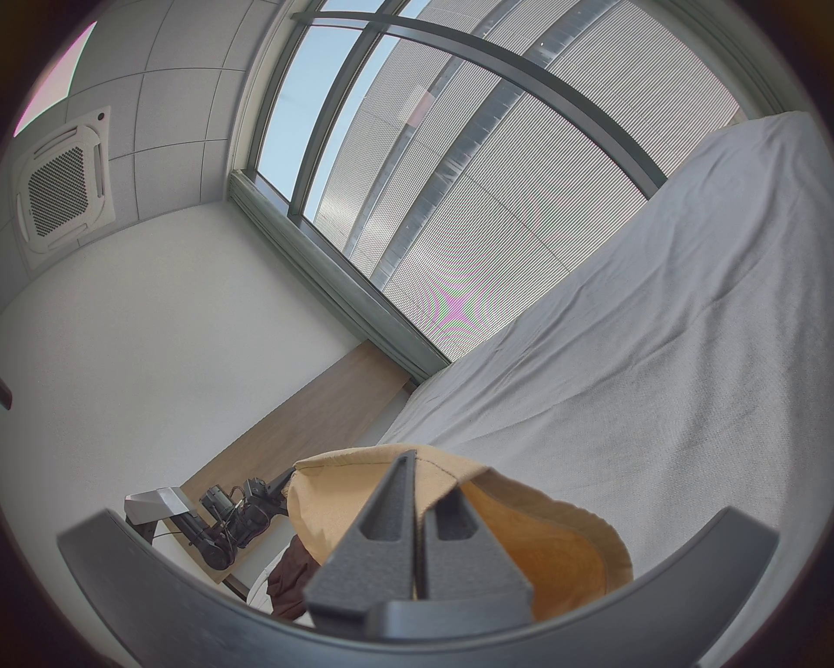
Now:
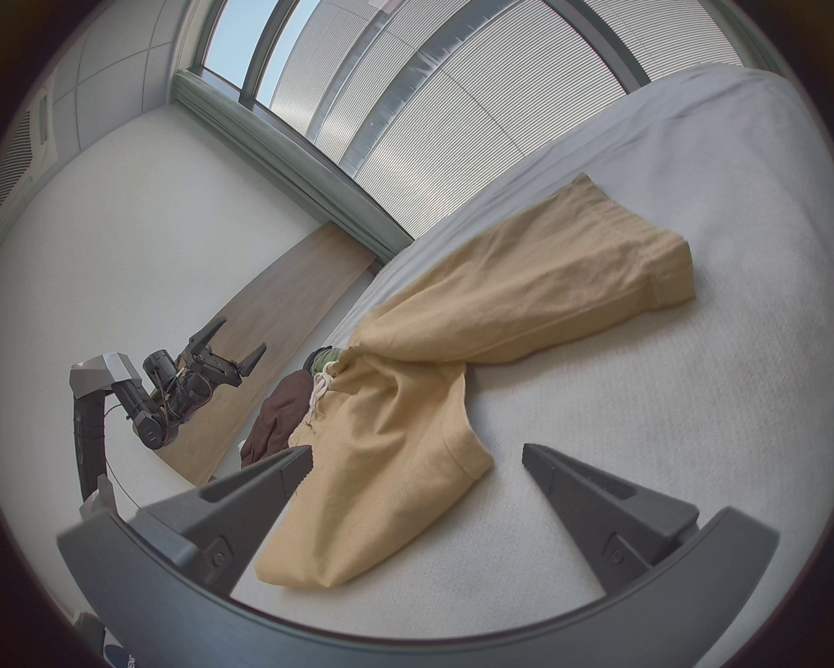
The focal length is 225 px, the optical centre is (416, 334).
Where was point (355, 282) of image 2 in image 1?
[389, 403]
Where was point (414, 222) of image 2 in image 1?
[447, 344]
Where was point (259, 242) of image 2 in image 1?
[299, 358]
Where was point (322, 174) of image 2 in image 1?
[360, 298]
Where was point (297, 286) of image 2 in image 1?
[332, 407]
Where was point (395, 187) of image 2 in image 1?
[428, 311]
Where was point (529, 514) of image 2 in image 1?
out of view
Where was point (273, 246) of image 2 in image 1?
[313, 363]
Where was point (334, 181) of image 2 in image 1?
[372, 305]
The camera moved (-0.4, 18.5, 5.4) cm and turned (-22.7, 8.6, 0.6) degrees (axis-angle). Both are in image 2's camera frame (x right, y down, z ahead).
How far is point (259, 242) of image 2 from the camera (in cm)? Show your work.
Same point in image 1: (299, 358)
Lens distortion: too large to triangulate
Estimated depth ~ 103.5 cm
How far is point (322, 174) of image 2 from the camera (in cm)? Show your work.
Same point in image 1: (360, 298)
Lens distortion: too large to triangulate
Estimated depth ~ 104.1 cm
